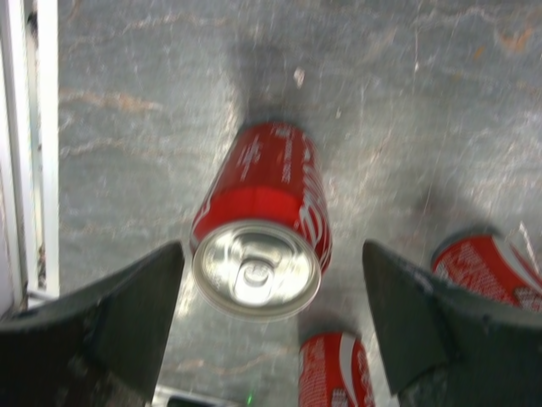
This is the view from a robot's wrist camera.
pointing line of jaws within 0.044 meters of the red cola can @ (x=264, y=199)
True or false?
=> True.
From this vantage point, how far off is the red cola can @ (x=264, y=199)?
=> 0.131 meters.
